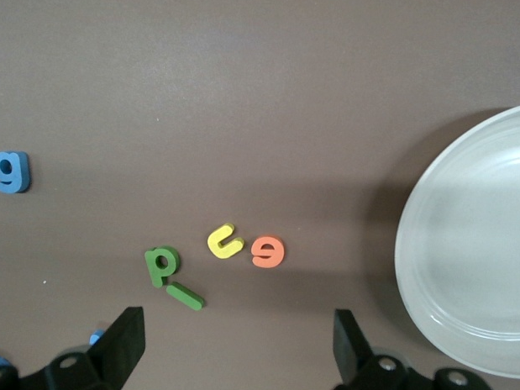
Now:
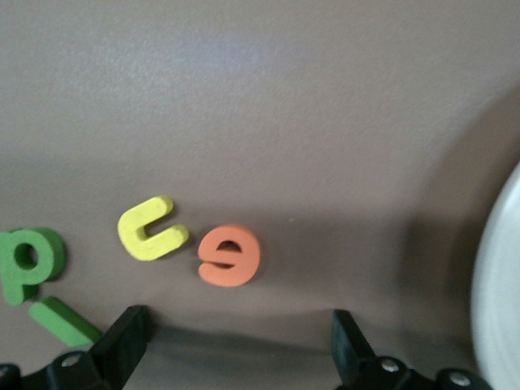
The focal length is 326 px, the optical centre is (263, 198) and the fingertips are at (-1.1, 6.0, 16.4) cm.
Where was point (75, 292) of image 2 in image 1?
[186, 278]
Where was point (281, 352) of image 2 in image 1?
[301, 300]
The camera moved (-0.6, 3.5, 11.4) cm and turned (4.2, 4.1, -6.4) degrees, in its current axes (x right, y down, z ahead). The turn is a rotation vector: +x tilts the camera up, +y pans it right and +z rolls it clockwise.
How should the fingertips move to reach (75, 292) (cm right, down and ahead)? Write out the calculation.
Match in image 1: (186, 278)
Lens distortion: small
With the camera's turn undone = (186, 278) rotated by (-4.2, -4.1, 6.4) degrees = (149, 295)
Shift in x = 149 - 75 = 74 px
Pixels from centre = 149 - 263 = -114 px
Depth = (focal length * move right - pixels from centre * move ahead) / shift = (326 * (-0.6) - (-114) * 11.4) / 74 = (-195.6 - (-1299.6)) / 74 = 1104 / 74 = 14.9 cm
Right of the camera = (x - centre x) * depth / focal length = (75 - 263) * 14.9 / 326 = -8.6 cm
Down from the camera = (y - centre y) * depth / focal length = (292 - 198) * 14.9 / 326 = 4.3 cm
Offset = (right, down, depth) - fingertips = (-8.6, 4.3, 14.9) - (-1.1, 6.0, 16.4) = (-7.5, -1.7, -1.5) cm
Would the fingertips close on that exact spot? no
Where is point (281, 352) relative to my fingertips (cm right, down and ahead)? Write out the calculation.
Match in image 1: (301, 300)
Lens distortion: small
With the camera's turn undone = (301, 300) rotated by (-4.2, -4.1, 6.4) degrees = (265, 329)
Shift in y = 329 - 352 = -23 px
Pixels from centre = 329 - 198 = 131 px
Depth = (focal length * move down - pixels from centre * move ahead) / shift = (326 * 3.5 - 131 * 11.4) / (-23) = (1141 - 1493.4) / (-23) = -352.4 / (-23) = 15.3 cm
Right of the camera = (x - centre x) * depth / focal length = (281 - 263) * 15.3 / 326 = 0.8 cm
Down from the camera = (y - centre y) * depth / focal length = (352 - 198) * 15.3 / 326 = 7.2 cm
Offset = (right, down, depth) - fingertips = (0.8, 7.2, 15.3) - (-1.1, 6.0, 16.4) = (1.9, 1.2, -1.1) cm
Would the fingertips close on that exact spot? maybe
